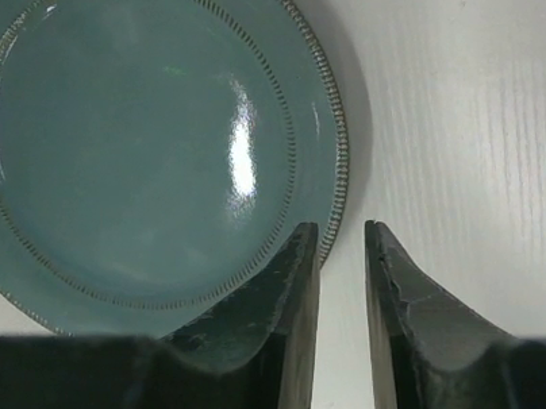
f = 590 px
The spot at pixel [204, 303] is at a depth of 313 millimeters.
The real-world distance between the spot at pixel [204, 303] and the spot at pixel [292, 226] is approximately 65 millimeters.
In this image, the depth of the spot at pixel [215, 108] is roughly 286 millimeters.
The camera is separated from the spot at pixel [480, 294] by 283 millimeters.
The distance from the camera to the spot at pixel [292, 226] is 288 millimeters.
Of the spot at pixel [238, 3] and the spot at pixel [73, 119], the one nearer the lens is the spot at pixel [238, 3].
